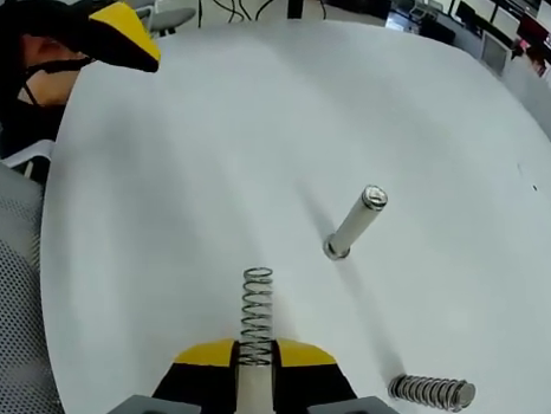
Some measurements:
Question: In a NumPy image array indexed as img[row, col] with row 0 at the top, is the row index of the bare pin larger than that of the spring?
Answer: No.

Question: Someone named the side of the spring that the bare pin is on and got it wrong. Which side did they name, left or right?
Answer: Left.

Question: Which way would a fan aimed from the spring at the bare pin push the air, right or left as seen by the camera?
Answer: Right.

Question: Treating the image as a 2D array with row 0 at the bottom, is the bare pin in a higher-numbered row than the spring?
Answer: Yes.

